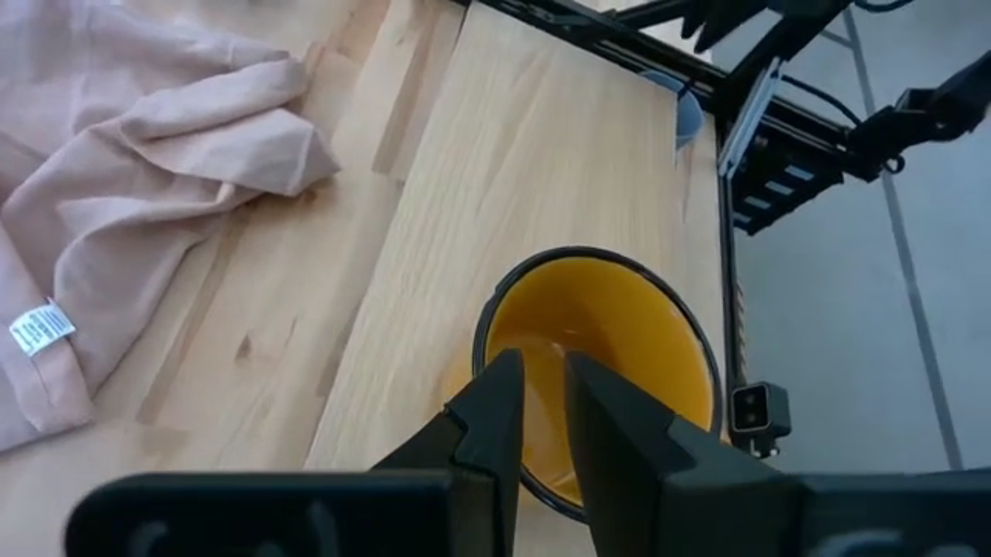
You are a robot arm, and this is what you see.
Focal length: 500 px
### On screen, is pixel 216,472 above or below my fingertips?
below

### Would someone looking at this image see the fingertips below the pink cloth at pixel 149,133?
yes

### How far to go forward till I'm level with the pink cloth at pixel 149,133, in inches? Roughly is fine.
12 inches

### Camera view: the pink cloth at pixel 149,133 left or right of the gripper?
left

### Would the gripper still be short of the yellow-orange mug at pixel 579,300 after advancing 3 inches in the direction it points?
yes

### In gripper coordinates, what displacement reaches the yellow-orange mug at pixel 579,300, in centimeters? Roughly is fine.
right: 3 centimeters; down: 4 centimeters; forward: 13 centimeters

